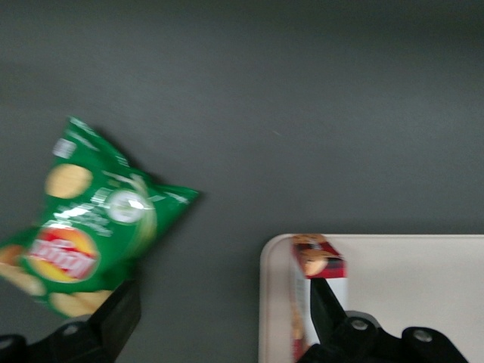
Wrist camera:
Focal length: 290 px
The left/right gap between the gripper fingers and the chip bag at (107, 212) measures 13.0 centimeters left.
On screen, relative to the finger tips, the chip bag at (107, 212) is higher.
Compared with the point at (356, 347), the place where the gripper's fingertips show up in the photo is higher.
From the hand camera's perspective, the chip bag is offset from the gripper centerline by 0.1 centimeters up.
